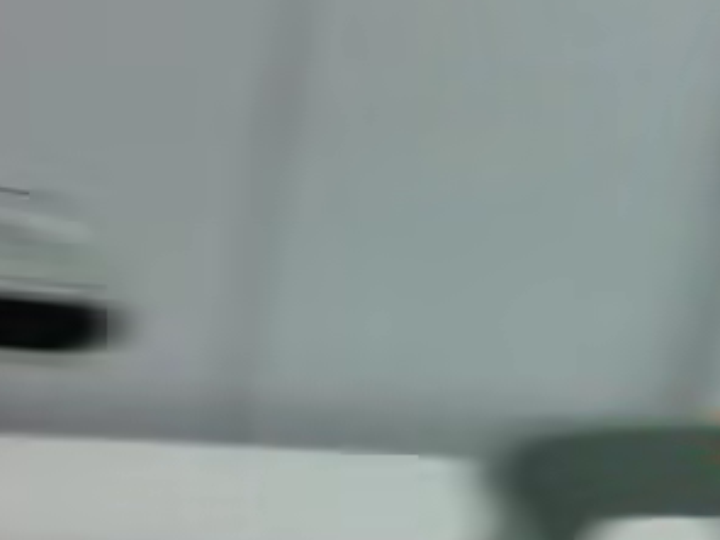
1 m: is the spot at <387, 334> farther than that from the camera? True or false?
false
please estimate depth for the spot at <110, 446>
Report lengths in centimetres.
73.4 cm
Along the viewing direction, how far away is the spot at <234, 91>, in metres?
0.701 m
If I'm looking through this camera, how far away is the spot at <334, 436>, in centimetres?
81.0 cm
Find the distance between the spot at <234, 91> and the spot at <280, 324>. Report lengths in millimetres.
136 mm
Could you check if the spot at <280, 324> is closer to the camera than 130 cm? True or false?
true
